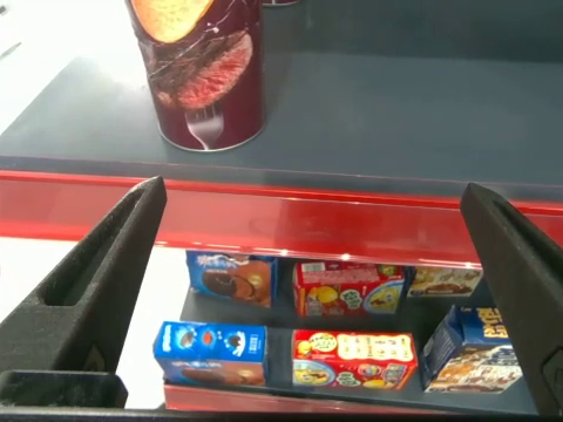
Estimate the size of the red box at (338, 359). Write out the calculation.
Physical size ≈ 15.5 cm
Endpoints: (294, 358), (417, 361)
Size in pixels = √((417 − 294)² + (361 − 358)²) = 123 px
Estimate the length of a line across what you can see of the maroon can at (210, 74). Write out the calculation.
Physical size ≈ 6.1 cm
Endpoints: (147, 76), (261, 73)
Size in pixels = √((261 − 147)² + (76 − 73)²) = 114 px
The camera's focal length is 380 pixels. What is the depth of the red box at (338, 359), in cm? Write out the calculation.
Distance = focal length × physical size / size in pixels = 380 × 15.5 / 123 = 47.9 cm
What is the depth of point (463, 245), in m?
0.217
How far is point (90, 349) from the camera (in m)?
0.078
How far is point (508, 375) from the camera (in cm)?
47.7
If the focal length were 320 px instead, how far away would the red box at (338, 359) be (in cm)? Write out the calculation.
Distance = focal length × physical size / size in pixels = 320 × 15.5 / 123 = 40.3 cm
